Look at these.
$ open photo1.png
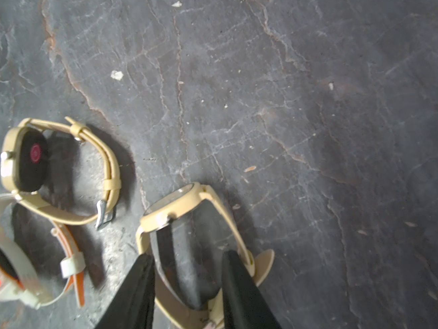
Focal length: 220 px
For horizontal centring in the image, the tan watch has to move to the right.
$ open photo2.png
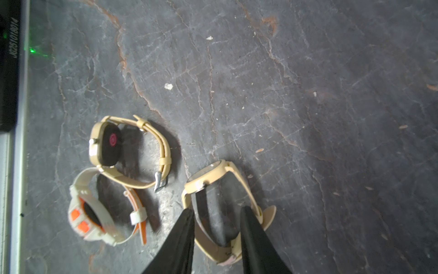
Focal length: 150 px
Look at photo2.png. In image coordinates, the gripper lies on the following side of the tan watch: right.
